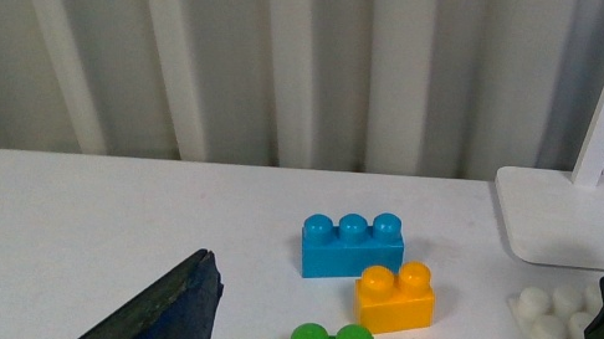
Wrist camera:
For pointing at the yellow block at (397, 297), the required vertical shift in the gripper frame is down.
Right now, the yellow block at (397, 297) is 12.8 in from the gripper tips.
